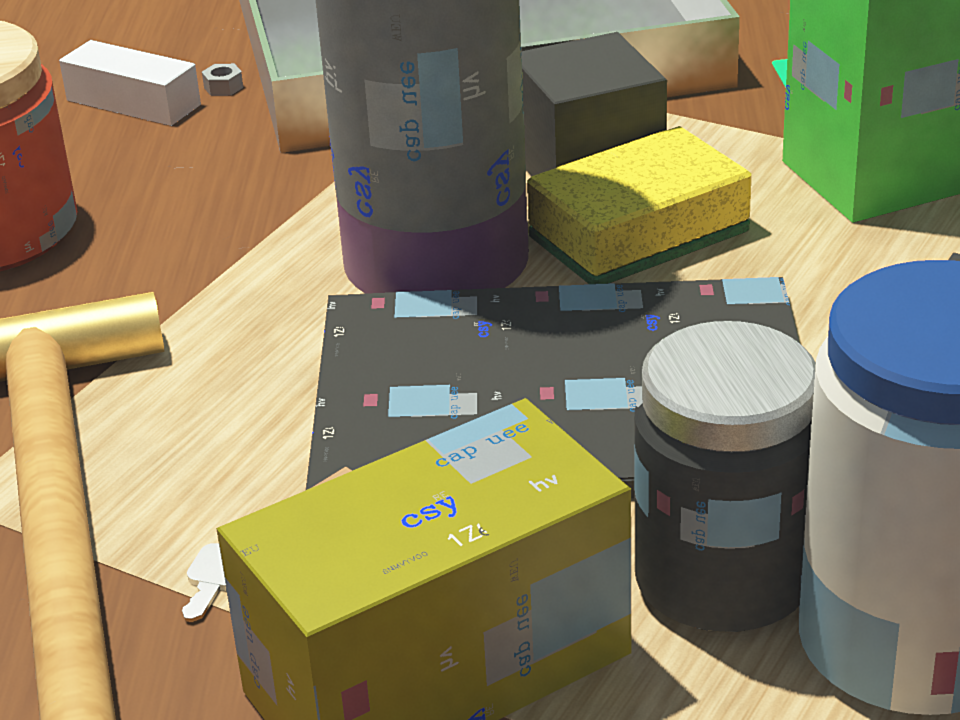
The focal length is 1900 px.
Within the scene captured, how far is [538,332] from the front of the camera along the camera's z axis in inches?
32.55

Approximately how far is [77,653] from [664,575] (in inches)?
8.09

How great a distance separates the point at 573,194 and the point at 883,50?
154 millimetres

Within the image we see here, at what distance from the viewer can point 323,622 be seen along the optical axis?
585 mm

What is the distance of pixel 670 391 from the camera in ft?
2.094

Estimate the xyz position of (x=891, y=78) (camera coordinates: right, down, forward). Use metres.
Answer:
(0.188, -0.128, 0.869)

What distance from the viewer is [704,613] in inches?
26.44

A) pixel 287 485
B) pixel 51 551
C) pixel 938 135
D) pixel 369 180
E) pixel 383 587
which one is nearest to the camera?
pixel 383 587

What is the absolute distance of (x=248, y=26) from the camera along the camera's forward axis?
109.8 cm

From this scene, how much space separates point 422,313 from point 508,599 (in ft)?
0.795

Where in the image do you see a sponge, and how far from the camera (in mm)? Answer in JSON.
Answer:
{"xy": [638, 205], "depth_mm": 866}

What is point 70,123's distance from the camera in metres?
1.031

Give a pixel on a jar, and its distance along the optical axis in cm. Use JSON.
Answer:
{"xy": [722, 475], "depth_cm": 63.5}

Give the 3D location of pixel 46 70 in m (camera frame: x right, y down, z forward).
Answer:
(-0.207, -0.138, 0.908)

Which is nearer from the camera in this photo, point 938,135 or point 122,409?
point 122,409

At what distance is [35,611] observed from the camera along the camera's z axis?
67.8 cm

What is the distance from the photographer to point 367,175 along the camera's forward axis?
0.834m

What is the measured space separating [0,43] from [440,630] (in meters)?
0.421

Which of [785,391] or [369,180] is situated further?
[369,180]
